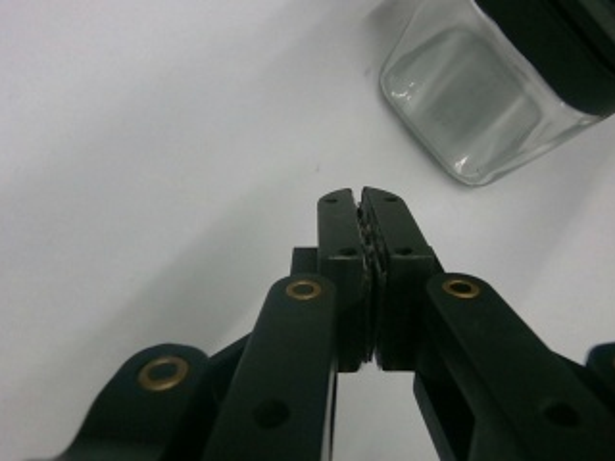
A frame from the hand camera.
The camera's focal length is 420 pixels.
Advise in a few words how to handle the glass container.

Grip gently; glass can break.

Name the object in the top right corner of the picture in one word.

Jar

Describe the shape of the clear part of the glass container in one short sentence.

It is boxy with rounded corners.

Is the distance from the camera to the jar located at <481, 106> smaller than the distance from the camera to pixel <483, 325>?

nope

